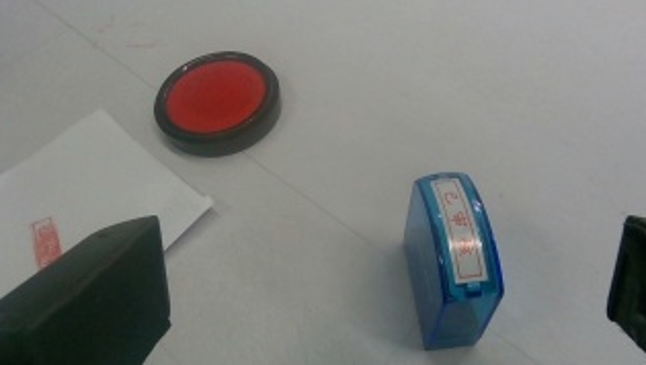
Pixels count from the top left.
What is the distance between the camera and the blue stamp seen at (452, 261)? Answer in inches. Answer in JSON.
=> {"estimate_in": 5.4}
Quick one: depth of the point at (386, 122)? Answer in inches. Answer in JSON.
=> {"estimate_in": 9.6}
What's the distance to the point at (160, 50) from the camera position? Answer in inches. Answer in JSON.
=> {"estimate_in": 11.7}
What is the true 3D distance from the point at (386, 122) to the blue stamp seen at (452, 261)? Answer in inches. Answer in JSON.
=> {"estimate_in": 4.8}
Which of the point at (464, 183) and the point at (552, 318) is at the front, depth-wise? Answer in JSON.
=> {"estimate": "point at (464, 183)"}
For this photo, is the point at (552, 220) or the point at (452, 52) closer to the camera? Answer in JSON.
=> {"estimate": "point at (552, 220)"}
